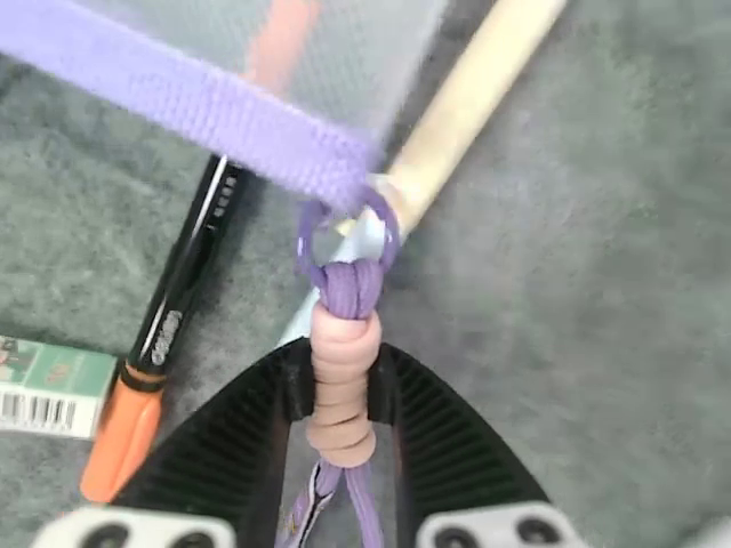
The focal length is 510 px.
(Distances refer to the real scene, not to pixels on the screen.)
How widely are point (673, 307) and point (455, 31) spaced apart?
0.326ft

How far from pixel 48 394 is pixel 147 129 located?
6.7 centimetres

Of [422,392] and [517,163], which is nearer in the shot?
[422,392]

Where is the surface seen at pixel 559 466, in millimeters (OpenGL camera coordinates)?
(59, -62, -168)

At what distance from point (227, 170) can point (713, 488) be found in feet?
0.621

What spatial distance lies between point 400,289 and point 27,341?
95mm

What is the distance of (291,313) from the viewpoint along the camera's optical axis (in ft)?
0.458

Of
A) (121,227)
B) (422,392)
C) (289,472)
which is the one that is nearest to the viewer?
(422,392)

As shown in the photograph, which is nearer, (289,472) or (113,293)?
(113,293)

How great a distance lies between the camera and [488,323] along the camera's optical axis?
0.479ft

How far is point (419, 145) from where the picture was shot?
4.85 inches

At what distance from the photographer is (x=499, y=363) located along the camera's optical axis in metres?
0.151

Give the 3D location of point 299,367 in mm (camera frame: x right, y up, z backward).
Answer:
(-16, -20, -110)

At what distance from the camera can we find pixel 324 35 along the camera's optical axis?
11.4 centimetres

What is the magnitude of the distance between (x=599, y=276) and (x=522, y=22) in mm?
70

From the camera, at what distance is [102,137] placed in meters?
0.118

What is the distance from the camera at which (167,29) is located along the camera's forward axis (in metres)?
0.112

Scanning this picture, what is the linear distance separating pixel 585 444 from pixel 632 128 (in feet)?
0.322

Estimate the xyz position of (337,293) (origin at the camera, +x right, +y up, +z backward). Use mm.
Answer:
(-8, -4, -102)

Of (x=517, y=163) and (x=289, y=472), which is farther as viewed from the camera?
(x=289, y=472)

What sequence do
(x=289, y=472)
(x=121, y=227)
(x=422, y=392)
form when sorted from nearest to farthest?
(x=422, y=392) < (x=121, y=227) < (x=289, y=472)

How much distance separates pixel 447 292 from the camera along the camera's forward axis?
141mm

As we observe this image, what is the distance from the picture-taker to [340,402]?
0.115 m
